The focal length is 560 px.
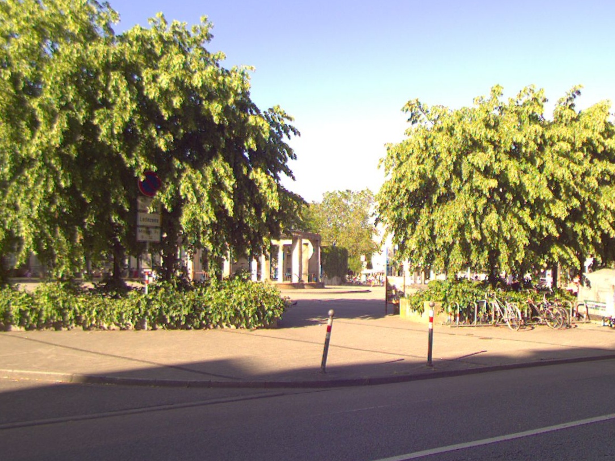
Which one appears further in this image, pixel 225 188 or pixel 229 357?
pixel 225 188

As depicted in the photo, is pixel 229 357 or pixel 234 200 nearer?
pixel 229 357

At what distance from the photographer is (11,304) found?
13.1 meters

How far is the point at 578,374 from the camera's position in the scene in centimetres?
822

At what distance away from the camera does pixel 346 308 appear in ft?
62.5

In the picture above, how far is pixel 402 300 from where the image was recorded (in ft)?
56.1

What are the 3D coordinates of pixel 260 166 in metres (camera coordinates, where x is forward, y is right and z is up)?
(14.62, -1.18, 1.56)

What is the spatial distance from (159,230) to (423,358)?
7467 mm

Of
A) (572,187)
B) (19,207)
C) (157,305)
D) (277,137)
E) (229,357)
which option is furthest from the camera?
(572,187)

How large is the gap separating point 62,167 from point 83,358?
4686 mm

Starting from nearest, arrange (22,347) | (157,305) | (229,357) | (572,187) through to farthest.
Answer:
1. (229,357)
2. (22,347)
3. (157,305)
4. (572,187)

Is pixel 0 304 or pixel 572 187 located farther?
pixel 572 187

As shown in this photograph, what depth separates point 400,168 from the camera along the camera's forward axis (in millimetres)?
16511

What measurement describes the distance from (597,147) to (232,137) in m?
11.2

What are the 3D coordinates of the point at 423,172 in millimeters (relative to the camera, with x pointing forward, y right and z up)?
(16087, 3400, 1596)

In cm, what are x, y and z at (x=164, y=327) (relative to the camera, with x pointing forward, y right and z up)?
(1332, -332, -221)

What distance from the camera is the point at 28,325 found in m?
13.5

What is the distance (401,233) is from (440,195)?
170 cm

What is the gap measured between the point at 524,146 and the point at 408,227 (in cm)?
406

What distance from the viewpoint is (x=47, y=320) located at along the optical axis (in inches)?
531

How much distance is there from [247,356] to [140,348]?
2163 mm

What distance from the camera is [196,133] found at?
14071 mm

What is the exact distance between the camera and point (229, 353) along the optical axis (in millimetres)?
9922
